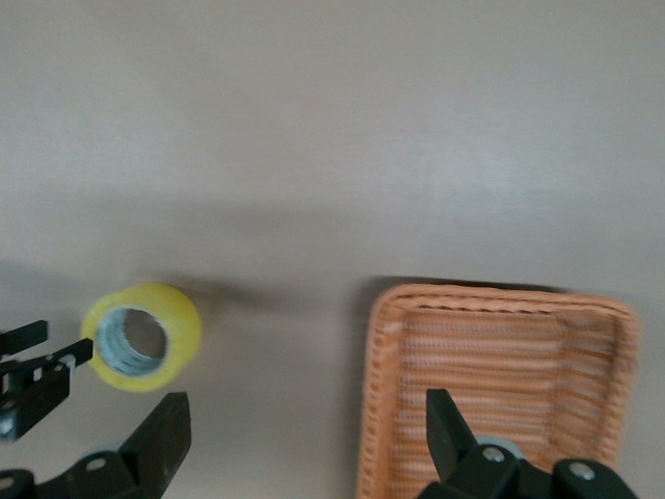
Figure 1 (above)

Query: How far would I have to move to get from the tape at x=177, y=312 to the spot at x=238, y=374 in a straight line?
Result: 10.0 centimetres.
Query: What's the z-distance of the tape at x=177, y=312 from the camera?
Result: 41.1 centimetres.
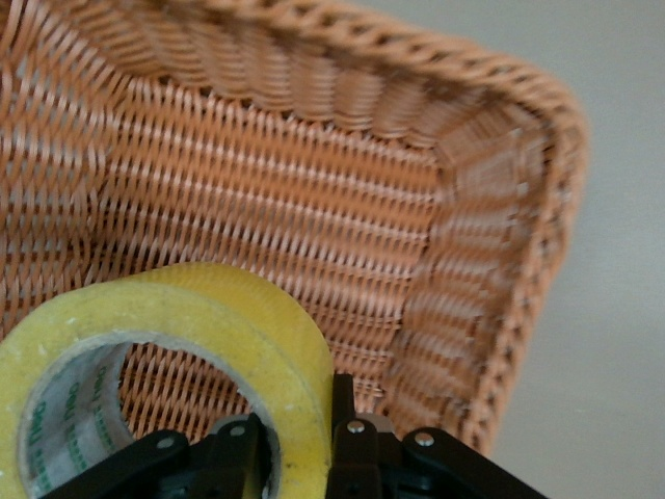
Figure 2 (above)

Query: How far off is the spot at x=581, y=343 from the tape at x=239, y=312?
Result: 21.8 centimetres.
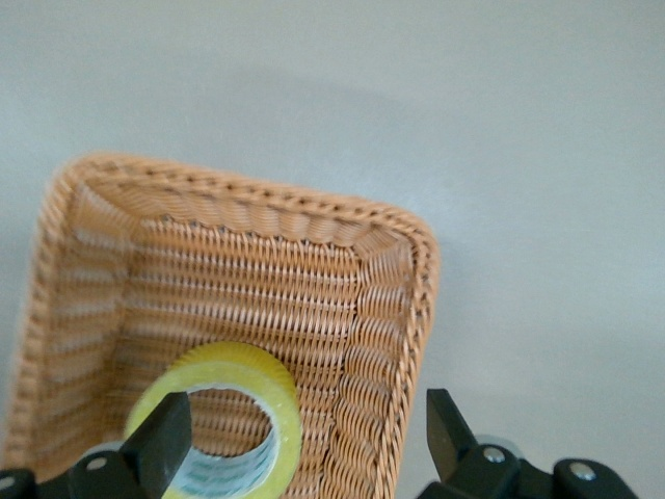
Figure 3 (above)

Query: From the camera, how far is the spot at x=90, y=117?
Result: 28.4 centimetres.
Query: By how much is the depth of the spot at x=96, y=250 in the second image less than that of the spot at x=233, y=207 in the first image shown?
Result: 22.2 centimetres.
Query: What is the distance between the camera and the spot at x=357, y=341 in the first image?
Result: 43.5 centimetres.
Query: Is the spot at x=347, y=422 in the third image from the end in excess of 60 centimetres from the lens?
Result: No.
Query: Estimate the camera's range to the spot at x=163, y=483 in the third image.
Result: 12.5 centimetres.
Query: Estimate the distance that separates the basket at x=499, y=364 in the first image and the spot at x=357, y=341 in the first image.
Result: 15.4 centimetres.
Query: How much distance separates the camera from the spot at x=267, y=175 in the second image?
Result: 20.8 centimetres.
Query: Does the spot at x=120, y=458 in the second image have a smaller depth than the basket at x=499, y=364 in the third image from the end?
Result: Yes.
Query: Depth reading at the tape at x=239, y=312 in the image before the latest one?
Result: 10.9 centimetres.
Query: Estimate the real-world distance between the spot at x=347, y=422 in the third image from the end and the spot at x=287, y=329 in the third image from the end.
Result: 12.5 centimetres.
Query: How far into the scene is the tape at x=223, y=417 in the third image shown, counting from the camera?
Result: 30.5 centimetres.
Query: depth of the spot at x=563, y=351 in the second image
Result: 23.7 centimetres.
